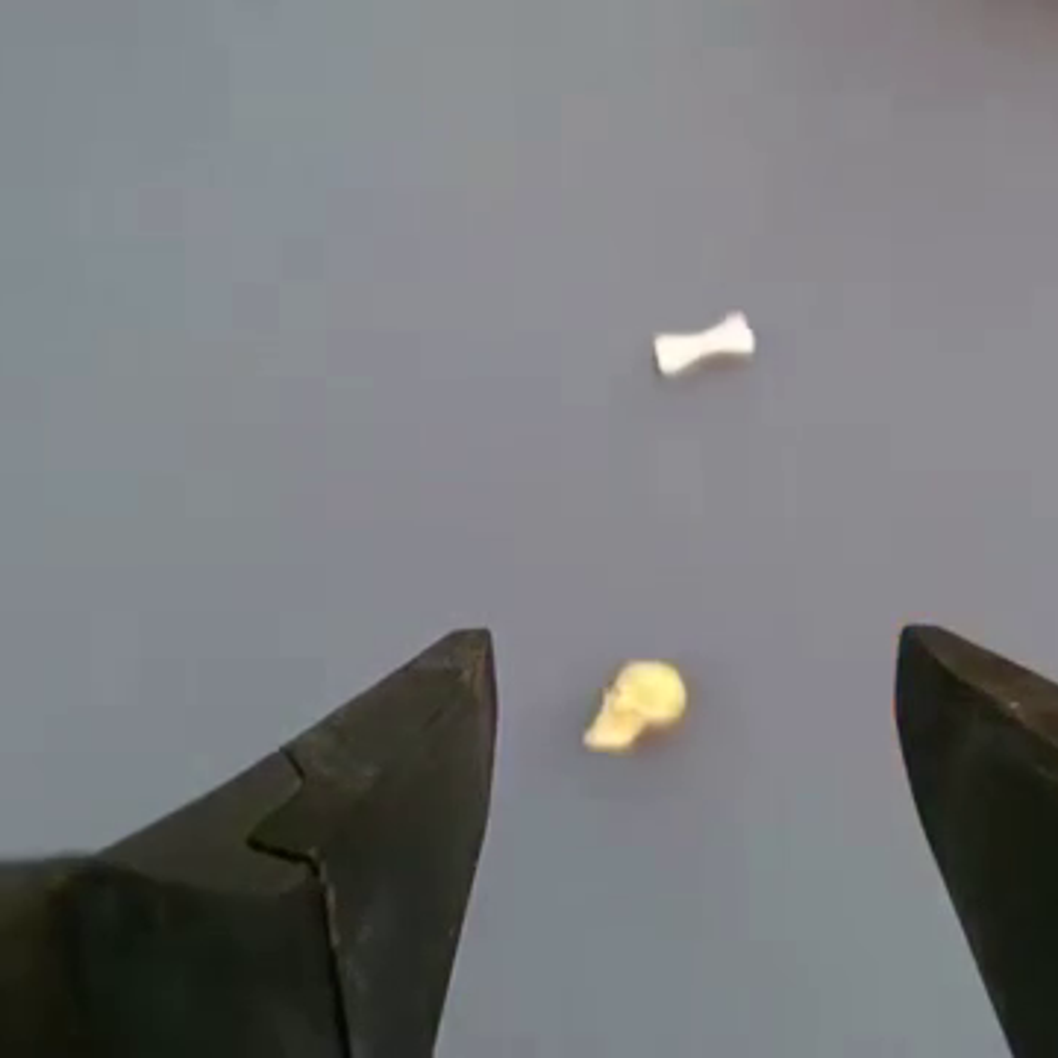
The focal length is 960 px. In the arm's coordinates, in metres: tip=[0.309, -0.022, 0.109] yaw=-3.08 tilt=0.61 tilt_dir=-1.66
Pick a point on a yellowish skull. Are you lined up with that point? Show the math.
Yellowish skull: at (636, 706)
Where the gripper would land, going straight down: (604, 715)
Gap right in the picture ≈ 0.006 m
Gap up in the picture ≈ 0.003 m
Picture right, in the arm's axes = (cos(yaw), sin(yaw)) = (cos(-3.08), sin(-3.08)) = (-0.998, -0.062)
Picture up, in the arm's axes = (-sin(yaw), cos(yaw)) = (0.062, -0.998)
Move = gap right × picture right + gap up × picture up = 0.006 × (-0.998, -0.062) + 0.003 × (0.062, -0.998) = (-0.006, -0.003) m
Target = tip + move = (0.309, -0.022) + (-0.006, -0.003) = (0.303, -0.025) m
Length of the move = √((-0.006)² + (-0.003)²) = 0.007 m
Lined up (within 0.02 m)? 0.007 < 0.02, so yes
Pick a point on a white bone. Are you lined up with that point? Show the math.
White bone: at (703, 351)
Where the gripper would land, going straight down: (604, 715)
Gap right in the picture ≈ 0.024 m
Gap up in the picture ≈ 0.089 m
Picture right, in the arm's axes = (cos(yaw), sin(yaw)) = (cos(-3.08), sin(-3.08)) = (-0.998, -0.062)
Picture up, in the arm's axes = (-sin(yaw), cos(yaw)) = (0.062, -0.998)
Move = gap right × picture right + gap up × picture up = 0.024 × (-0.998, -0.062) + 0.089 × (0.062, -0.998) = (-0.018, -0.090) m
Target = tip + move = (0.309, -0.022) + (-0.018, -0.090) = (0.291, -0.112) m
Length of the move = √((-0.018)² + (-0.090)²) = 0.092 m
Lined up (within 0.02 m)? 0.092 ≥ 0.02, so no
